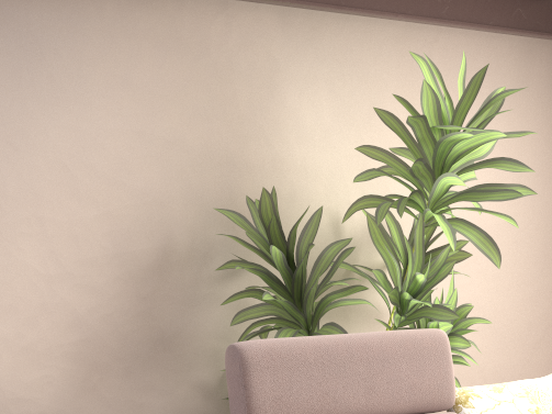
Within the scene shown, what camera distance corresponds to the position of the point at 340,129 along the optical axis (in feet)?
13.2

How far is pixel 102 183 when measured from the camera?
3.51 metres

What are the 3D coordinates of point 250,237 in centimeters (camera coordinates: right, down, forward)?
(-9, 11, 368)

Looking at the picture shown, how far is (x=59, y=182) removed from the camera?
3.43 meters

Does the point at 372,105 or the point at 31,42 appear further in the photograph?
the point at 372,105

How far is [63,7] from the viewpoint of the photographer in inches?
135

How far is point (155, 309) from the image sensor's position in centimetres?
362

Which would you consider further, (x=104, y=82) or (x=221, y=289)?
(x=221, y=289)

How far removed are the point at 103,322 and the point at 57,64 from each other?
2.86 feet

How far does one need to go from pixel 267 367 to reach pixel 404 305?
744mm

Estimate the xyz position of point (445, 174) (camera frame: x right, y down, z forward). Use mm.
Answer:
(543, -96, 3322)

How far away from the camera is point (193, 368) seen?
370 centimetres

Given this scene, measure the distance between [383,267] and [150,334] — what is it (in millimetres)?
1077

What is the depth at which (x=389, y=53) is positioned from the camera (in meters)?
4.14

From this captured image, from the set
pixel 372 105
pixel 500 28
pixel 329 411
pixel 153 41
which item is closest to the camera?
pixel 329 411

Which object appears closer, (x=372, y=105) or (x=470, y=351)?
(x=372, y=105)

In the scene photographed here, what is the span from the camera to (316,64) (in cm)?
396

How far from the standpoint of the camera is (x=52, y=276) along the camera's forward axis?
3.41m

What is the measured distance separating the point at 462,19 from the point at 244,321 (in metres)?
1.60

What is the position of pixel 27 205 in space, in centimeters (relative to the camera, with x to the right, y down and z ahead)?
(-83, 0, 337)

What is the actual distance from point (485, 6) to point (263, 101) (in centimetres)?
113

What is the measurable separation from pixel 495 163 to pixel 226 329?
1.14m

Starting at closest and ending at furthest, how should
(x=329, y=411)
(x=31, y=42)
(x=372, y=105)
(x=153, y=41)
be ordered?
(x=329, y=411)
(x=31, y=42)
(x=153, y=41)
(x=372, y=105)
